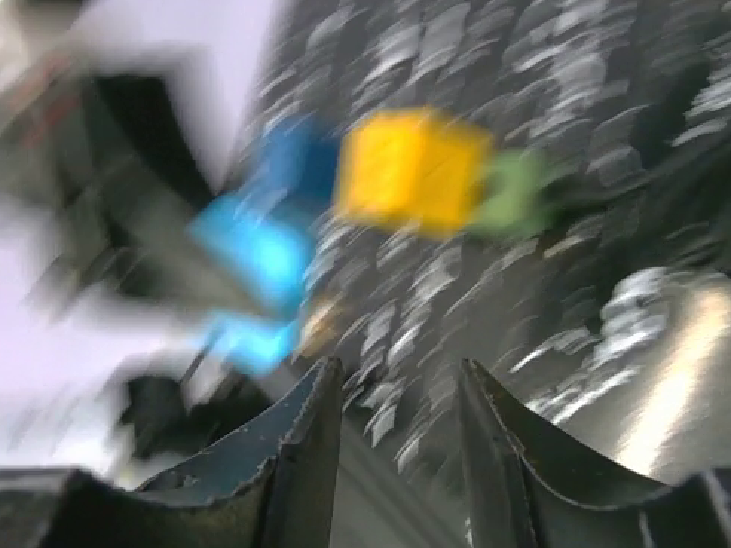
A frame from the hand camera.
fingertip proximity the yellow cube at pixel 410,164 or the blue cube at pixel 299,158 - the yellow cube
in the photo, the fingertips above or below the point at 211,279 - below
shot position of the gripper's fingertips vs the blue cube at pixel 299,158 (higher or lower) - lower
